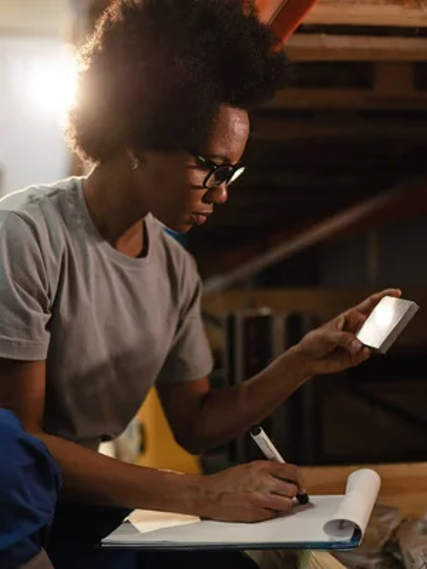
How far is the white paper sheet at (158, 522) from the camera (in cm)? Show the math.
Endpoints: (129, 514), (200, 520)
True size ≈ 14.8 cm
Apparent size = √((200 − 129)² + (520 − 514)²) = 71 px
Focal length ≈ 800 px
Depth = focal length × true size / apparent size = 800 × 14.8 / 71 = 166.8 cm
